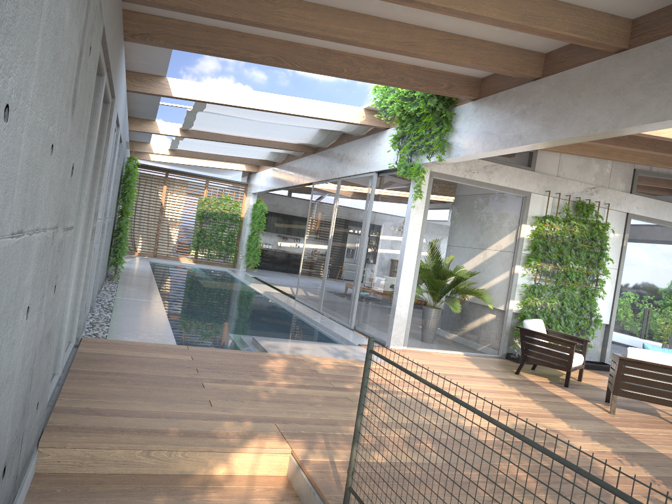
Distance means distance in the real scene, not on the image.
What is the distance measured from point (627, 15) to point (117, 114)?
205 inches

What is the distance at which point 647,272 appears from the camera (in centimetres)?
1008

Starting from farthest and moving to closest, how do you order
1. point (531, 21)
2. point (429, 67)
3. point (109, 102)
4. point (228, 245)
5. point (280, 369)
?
1. point (228, 245)
2. point (429, 67)
3. point (280, 369)
4. point (109, 102)
5. point (531, 21)

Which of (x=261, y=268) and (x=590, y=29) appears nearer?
(x=590, y=29)

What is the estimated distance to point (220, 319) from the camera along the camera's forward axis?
923cm

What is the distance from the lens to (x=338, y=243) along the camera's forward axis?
11226 mm

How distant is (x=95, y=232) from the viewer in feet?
19.1

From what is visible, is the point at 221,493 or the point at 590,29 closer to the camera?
the point at 221,493

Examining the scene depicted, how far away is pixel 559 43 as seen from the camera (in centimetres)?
575

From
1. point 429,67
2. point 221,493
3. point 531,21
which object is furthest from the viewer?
point 429,67

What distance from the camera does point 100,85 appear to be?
14.9 ft

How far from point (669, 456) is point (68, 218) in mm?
5094

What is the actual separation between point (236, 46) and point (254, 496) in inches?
181

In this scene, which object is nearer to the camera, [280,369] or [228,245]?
[280,369]

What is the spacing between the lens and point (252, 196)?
20.4m

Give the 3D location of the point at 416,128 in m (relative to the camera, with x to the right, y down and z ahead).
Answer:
(1.16, -1.78, 8.39)

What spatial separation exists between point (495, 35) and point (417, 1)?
162 centimetres

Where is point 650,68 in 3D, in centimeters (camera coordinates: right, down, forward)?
(256, -149, 474)

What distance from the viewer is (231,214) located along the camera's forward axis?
20904mm

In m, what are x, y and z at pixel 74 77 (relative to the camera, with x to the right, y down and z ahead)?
(-1.15, -0.77, 2.56)

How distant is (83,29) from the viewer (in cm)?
261

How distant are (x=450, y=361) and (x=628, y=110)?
14.2ft

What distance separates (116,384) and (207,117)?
25.0 feet
